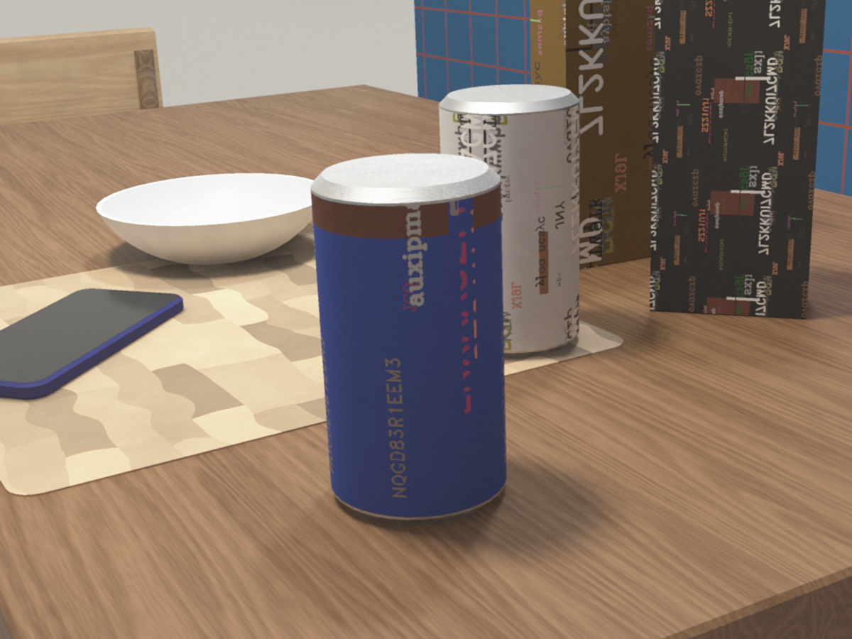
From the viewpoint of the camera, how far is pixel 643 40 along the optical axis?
0.713 metres

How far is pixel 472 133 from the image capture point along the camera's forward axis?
0.566 meters

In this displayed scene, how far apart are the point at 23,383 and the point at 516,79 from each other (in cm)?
91.1

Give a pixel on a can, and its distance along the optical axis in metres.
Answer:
(532, 201), 0.571 metres

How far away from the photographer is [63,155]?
1.156 meters

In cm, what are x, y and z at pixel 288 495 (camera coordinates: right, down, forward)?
(-5.2, 6.6, 47.0)

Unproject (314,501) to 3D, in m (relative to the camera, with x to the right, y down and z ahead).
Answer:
(-0.042, 0.068, 0.464)

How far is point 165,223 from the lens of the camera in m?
0.836

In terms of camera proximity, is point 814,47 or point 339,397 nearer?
point 339,397

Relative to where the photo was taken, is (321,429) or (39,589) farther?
(321,429)

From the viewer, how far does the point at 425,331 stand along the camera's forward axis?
1.368 feet

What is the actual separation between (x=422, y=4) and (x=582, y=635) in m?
1.261

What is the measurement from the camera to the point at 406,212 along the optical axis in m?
0.404

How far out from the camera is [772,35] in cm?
59.8

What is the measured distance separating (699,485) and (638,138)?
315 millimetres

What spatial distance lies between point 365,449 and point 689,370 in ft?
0.662

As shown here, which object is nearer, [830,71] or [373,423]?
[373,423]

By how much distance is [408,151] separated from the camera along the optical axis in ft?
3.643
